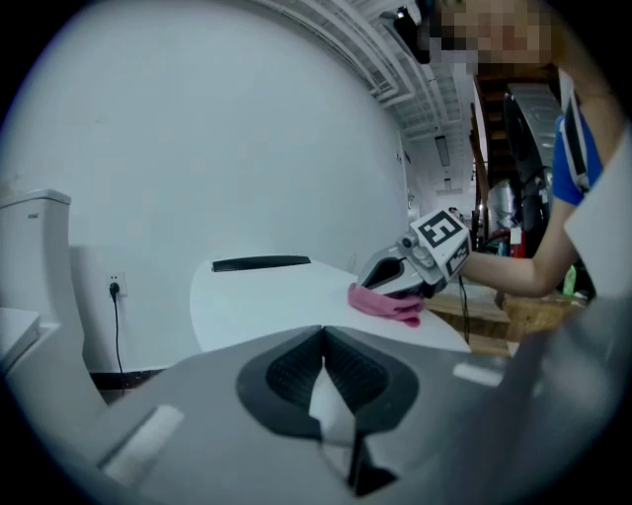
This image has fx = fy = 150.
| proximity winner the surface at (358, 337) vs the surface at (425, 135) | The surface at (358, 337). |
| the surface at (333, 367) distance from lens | 89 mm. |
| distance from camera to the surface at (344, 347) | 81 mm. |
| deeper of the surface at (452, 186) and the surface at (200, 318) | The surface at (452, 186). |
